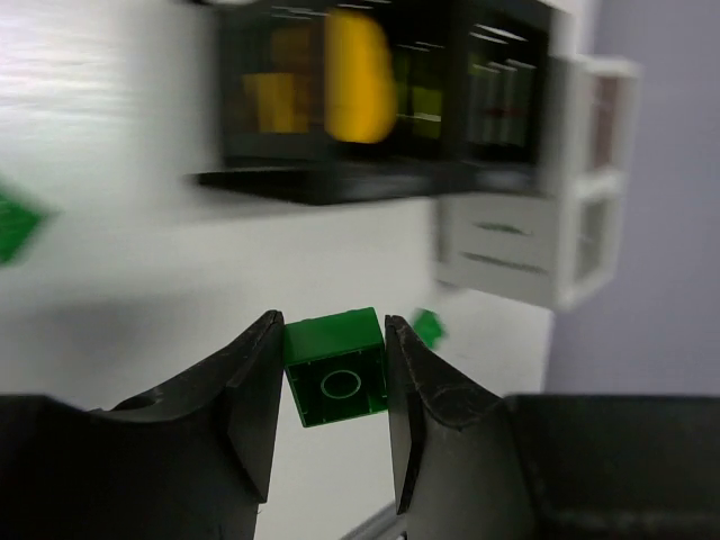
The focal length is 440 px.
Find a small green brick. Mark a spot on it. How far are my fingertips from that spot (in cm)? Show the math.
Where the fingertips would meet: pixel (335, 324), depth ≈ 14.9 cm
Small green brick: pixel (333, 351), depth ≈ 13.5 cm
Ahead = object depth - fingertip depth = 13.5 - 14.9 = -1.4 cm
Right of the fingertips ≈ 0.0 cm
Down from the fingertips ≈ 0.7 cm
Total distance = sqrt(ahead^2 + right^2 + down^2) = sqrt((-1.4)^2 + 0.0^2 + 0.7^2) = 1.6 cm
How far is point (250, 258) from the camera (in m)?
0.298
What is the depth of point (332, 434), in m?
0.392
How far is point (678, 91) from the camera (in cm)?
56.4
